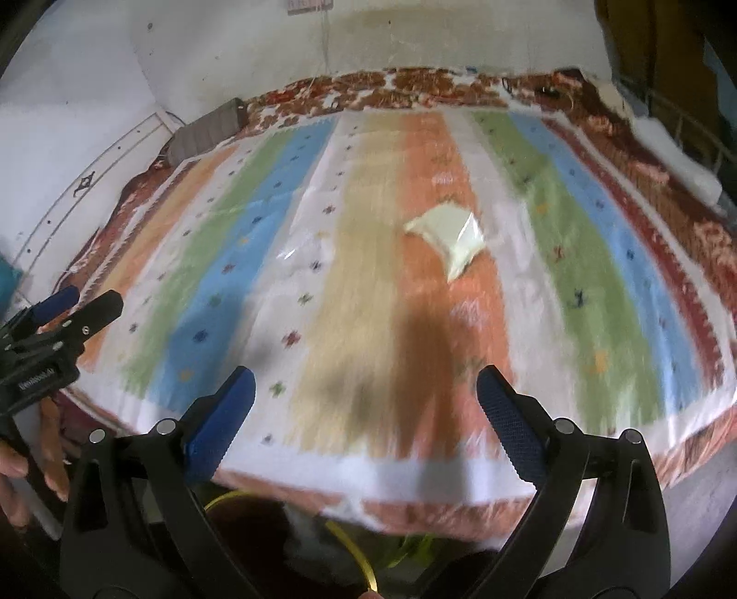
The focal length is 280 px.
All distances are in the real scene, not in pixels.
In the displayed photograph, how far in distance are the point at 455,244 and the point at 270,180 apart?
45.0 centimetres

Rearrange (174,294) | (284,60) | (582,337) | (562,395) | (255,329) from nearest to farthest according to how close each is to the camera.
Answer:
(562,395), (582,337), (255,329), (174,294), (284,60)

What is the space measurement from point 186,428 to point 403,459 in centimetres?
19.9

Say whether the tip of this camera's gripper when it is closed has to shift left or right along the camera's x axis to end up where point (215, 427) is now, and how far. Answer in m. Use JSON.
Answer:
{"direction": "left", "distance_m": 0.048}

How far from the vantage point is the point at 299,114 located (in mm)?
813

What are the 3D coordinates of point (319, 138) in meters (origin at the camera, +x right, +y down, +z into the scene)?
(-0.119, -0.394, 0.648)

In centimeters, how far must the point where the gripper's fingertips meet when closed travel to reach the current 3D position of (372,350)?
15.4

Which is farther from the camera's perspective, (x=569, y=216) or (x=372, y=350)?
(x=569, y=216)

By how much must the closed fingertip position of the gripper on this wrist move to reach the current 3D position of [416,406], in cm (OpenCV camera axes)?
(4.4, 6.6, 10.7)

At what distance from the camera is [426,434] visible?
0.22m

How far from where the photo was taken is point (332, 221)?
423mm

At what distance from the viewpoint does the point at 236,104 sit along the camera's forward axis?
3.063ft

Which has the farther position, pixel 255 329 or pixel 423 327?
pixel 255 329

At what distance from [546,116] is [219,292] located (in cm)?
94.9

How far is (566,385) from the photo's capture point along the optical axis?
214mm

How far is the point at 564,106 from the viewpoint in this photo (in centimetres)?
58.9

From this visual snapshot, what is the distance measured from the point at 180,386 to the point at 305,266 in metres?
0.23

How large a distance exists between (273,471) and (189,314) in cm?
26.0

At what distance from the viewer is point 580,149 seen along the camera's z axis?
1.541 ft

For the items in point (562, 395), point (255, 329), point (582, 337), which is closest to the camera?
point (562, 395)

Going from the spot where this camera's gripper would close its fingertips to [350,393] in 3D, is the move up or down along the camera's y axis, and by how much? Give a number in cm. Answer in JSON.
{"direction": "down", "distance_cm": 6.0}

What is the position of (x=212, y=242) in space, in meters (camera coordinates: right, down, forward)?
(-0.284, -0.092, 0.465)

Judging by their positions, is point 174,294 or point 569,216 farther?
point 174,294

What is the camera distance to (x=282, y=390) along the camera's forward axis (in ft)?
0.87

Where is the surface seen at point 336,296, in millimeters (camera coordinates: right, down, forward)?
(-35, 5, 334)

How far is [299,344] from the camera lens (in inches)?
11.73

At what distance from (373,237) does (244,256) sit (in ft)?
0.67
